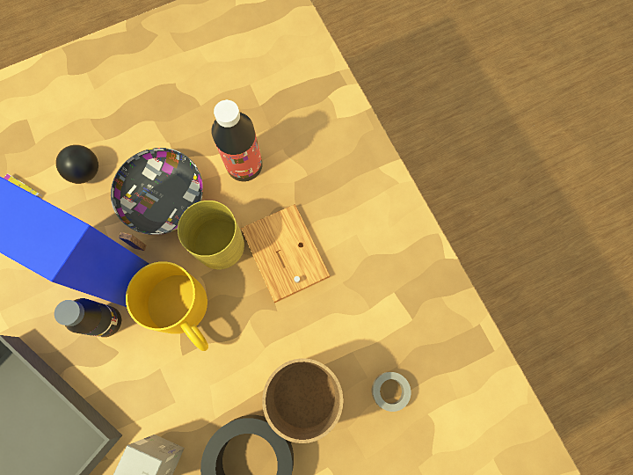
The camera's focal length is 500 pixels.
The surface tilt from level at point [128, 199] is 32°.
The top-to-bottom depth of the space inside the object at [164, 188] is 3.0cm.
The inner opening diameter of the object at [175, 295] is 8.3cm.
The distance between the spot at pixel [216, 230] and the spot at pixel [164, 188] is 10.4cm.
